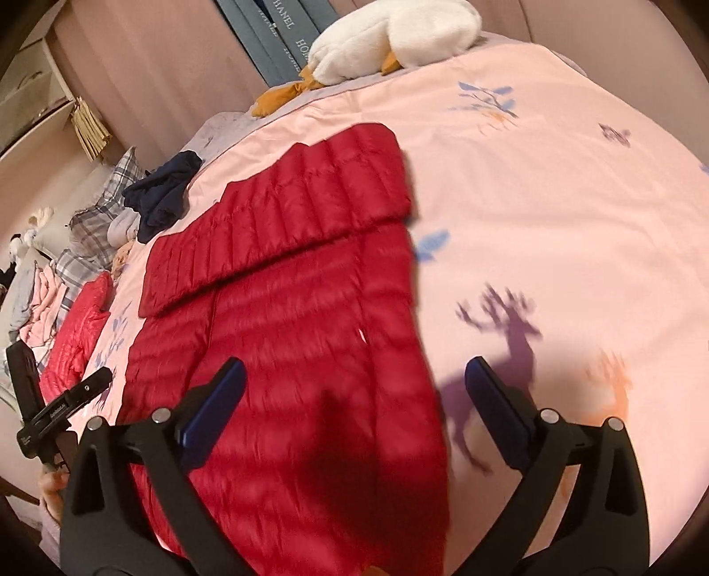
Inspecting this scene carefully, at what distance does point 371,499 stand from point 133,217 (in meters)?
1.11

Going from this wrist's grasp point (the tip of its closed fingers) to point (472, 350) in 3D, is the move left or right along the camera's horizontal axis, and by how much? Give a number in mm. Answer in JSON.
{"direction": "right", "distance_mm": 68}

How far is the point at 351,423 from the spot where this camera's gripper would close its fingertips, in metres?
0.04

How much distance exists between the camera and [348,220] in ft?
0.74

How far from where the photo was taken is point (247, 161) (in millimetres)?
577

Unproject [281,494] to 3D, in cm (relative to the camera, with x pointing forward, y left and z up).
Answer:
(11.4, 4.2, -11.9)

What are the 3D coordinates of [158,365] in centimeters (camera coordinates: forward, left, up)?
(23.5, 22.0, -9.3)

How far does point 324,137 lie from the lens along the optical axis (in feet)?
1.62

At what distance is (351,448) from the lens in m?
0.12

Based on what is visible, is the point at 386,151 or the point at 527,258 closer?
the point at 527,258

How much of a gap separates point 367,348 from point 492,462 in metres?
0.10

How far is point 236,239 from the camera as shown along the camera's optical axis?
10.45 inches

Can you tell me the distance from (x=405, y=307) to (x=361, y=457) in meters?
0.09

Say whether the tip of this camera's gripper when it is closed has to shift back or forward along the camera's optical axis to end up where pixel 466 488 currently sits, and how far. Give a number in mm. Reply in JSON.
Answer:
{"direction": "back", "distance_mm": 27}

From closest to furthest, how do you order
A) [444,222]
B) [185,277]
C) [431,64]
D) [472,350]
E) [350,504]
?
[350,504] < [472,350] < [444,222] < [185,277] < [431,64]

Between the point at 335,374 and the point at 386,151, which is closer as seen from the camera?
the point at 335,374

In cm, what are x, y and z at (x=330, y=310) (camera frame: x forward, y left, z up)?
(18.5, 1.7, -2.0)

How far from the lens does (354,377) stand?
15.3 cm

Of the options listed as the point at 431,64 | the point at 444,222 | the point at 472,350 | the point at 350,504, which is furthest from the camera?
the point at 431,64

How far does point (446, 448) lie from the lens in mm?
122

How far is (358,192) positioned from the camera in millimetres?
234

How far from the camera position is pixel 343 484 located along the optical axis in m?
0.11

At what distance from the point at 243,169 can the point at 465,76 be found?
1.808ft

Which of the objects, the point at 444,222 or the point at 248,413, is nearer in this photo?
the point at 248,413

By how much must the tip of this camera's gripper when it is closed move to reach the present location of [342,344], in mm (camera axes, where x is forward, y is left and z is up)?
(39, 10, -2)

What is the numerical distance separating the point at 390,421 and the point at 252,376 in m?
0.10

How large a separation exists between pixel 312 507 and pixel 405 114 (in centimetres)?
51.8
